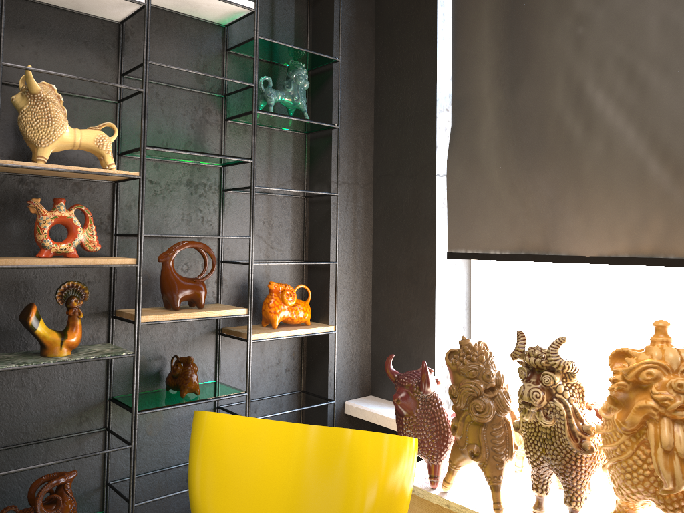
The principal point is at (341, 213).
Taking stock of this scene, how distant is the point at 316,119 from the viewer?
3121 mm

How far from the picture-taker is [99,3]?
7.54ft

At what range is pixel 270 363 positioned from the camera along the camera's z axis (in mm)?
2945

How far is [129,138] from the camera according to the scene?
8.24ft

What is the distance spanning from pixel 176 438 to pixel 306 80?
177 cm

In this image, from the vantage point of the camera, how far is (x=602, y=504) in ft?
6.29

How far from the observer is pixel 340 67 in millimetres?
2946

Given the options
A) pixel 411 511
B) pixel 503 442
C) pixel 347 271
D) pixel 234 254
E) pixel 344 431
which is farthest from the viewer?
pixel 347 271

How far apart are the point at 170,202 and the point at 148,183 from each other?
0.42 feet

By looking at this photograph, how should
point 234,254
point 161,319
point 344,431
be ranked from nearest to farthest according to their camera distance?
point 344,431, point 161,319, point 234,254

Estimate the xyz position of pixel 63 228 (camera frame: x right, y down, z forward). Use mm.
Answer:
(-1095, 59, 2324)

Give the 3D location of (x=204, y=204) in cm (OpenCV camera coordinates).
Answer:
(-64, -4, 273)

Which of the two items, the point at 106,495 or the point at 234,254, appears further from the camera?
the point at 234,254

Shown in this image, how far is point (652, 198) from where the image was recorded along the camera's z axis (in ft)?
6.91

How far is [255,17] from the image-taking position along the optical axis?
2624mm

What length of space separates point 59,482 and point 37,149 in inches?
46.6

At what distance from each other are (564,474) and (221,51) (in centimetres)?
225

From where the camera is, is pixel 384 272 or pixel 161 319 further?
pixel 384 272

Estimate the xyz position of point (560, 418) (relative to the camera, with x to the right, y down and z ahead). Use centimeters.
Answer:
(62, 58, 169)

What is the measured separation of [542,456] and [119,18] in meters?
2.26

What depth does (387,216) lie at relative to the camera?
3.11 meters

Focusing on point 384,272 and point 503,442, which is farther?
point 384,272

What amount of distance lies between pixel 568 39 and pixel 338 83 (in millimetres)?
1087
